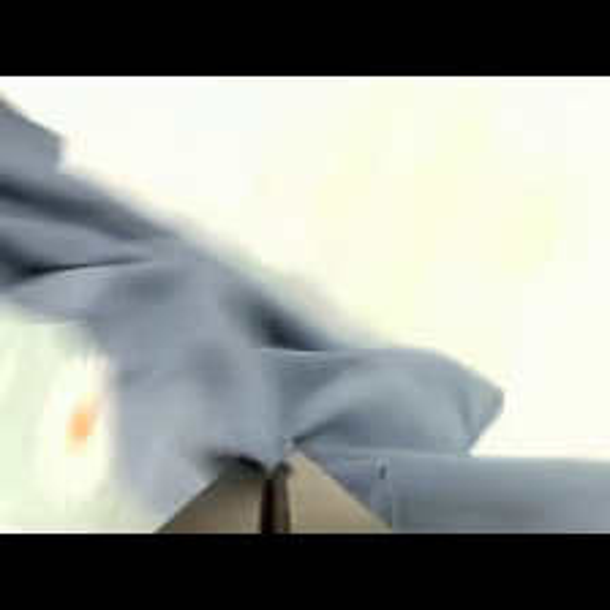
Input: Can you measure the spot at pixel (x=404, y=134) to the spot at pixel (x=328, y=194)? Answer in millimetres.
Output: about 77 millimetres
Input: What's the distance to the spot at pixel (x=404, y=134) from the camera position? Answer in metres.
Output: about 0.495 metres
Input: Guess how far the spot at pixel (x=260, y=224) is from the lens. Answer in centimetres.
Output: about 55.7 centimetres
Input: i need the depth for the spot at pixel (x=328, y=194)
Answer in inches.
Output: about 20.8 inches
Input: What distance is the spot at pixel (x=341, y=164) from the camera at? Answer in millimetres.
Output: about 524 millimetres
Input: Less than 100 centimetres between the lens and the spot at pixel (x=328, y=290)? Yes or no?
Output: yes
